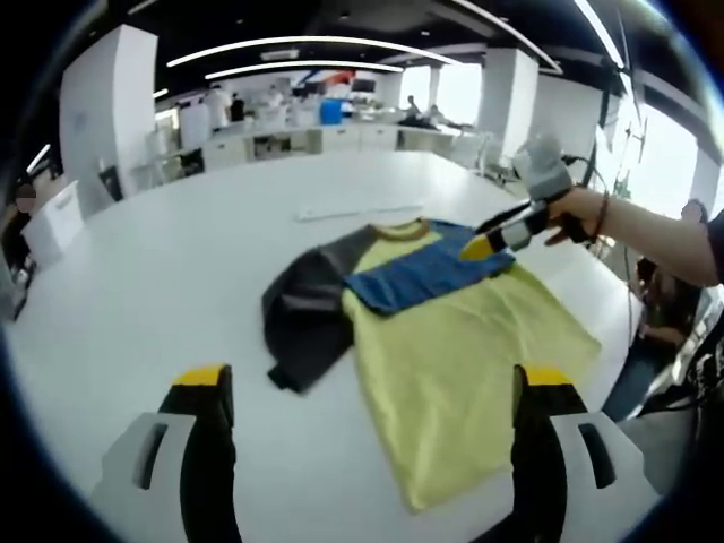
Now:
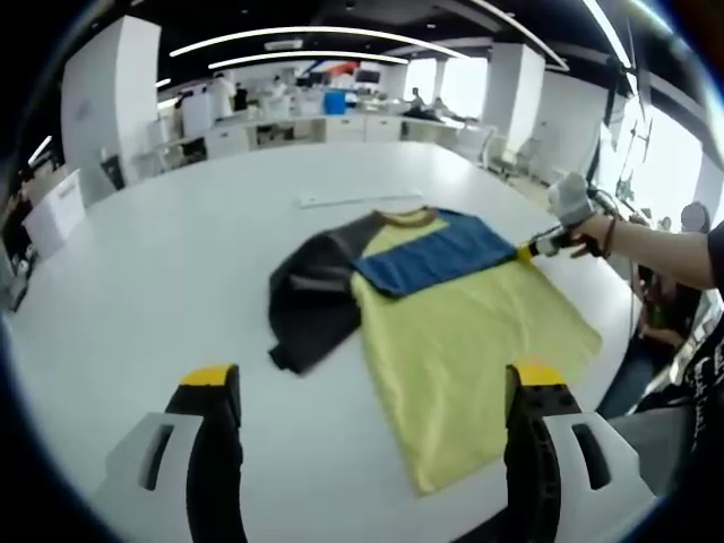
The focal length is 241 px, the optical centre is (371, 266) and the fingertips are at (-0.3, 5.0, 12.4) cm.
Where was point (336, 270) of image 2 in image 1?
[328, 288]
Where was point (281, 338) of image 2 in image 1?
[277, 359]
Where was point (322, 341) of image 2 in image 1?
[317, 361]
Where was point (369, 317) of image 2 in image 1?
[361, 336]
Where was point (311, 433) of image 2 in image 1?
[307, 452]
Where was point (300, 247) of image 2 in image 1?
[291, 264]
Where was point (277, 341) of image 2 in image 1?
[274, 361]
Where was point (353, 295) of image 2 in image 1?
[345, 314]
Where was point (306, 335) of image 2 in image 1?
[300, 354]
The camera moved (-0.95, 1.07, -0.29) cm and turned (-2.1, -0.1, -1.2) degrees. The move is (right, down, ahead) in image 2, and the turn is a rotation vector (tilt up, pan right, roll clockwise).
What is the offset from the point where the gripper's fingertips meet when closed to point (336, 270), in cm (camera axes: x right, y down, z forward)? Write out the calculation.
Match in image 1: (328, 288)
Lens distortion: small
With the camera's turn undone = (328, 288) rotated by (2.1, 0.1, 1.2) degrees = (328, 278)
Disparity in x = 328 - 336 = -8 px, too small to triangulate
Depth by eye ≈ 32.3 cm
Right of the camera = (x - centre x) × depth / focal length = (336 - 371) × 32.3 / 241 = -4.7 cm
Down from the camera = (y - centre y) × depth / focal length = (270 - 266) × 32.3 / 241 = 0.5 cm
Offset = (right, down, depth) - fingertips = (-4.7, 0.5, 32.3) - (-0.3, 5.0, 12.4) = (-4.4, -4.5, 19.9) cm
Between the fingers? no
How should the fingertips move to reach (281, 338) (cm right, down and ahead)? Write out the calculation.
Match in image 1: (277, 359)
Lens distortion: too large to triangulate
Depth by eye ≈ 23.4 cm
Right of the camera ≈ -9.5 cm
Down from the camera ≈ 7.7 cm
Offset = (right, down, depth) - fingertips = (-9.5, 7.7, 23.4) - (-0.3, 5.0, 12.4) = (-9.2, 2.7, 11.0) cm
Between the fingers? no
